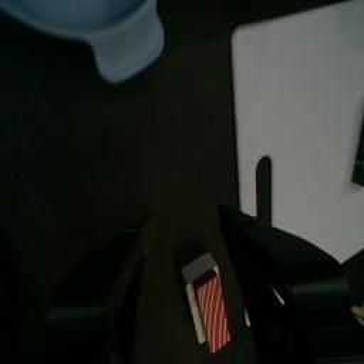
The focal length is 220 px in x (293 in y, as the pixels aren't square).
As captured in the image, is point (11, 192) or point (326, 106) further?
point (326, 106)

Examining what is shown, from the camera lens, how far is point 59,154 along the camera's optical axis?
0.167 m

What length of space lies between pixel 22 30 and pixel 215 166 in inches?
6.43

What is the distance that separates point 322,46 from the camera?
0.218 metres

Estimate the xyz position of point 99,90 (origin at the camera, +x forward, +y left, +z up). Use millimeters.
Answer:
(163, 62, 52)

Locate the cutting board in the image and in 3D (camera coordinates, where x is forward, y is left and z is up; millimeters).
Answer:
[300, 128], at (236, -126, 44)

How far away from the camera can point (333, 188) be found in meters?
0.279

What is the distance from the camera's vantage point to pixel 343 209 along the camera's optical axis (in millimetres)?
298

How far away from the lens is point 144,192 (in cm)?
19.6

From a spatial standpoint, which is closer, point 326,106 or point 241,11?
point 241,11

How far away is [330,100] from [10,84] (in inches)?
11.46

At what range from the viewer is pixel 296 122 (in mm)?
232

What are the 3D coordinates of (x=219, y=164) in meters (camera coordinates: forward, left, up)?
(0.213, -0.035, 0.014)

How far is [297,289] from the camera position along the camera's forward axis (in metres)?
0.071

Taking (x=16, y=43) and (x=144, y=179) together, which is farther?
(x=144, y=179)

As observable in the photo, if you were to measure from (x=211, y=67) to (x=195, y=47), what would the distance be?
0.018 m

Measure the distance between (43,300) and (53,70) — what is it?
14.6 centimetres

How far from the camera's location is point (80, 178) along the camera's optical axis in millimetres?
176
